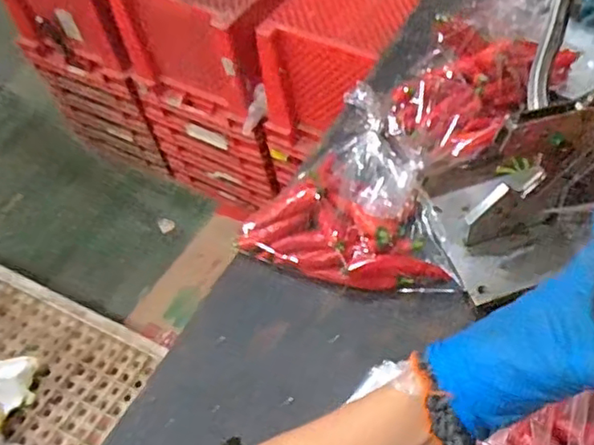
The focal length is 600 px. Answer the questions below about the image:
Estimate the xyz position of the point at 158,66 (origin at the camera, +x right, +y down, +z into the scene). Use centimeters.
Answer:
(-32.4, -37.7, 159.1)

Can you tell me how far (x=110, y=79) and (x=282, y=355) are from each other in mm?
1394

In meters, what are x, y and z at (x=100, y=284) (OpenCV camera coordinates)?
(-0.525, 0.180, 1.757)

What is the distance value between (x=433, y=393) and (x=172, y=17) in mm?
1337

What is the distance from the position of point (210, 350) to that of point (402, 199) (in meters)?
0.249

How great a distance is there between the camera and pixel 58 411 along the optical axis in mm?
844

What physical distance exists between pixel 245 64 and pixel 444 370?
1209 mm

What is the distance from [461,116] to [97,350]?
0.594 m

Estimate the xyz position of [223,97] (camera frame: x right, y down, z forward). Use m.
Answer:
(-0.164, -0.296, 1.534)

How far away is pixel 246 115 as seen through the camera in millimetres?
1496

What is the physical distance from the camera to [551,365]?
0.263 meters

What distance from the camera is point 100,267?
1.796m

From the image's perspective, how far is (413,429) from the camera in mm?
289

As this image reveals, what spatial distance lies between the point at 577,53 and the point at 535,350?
2.130 feet

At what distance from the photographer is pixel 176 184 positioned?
6.063ft

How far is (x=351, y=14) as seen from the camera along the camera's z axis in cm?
135.4

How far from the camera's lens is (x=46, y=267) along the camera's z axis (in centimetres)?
184.0

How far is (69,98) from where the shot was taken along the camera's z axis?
1.997 meters
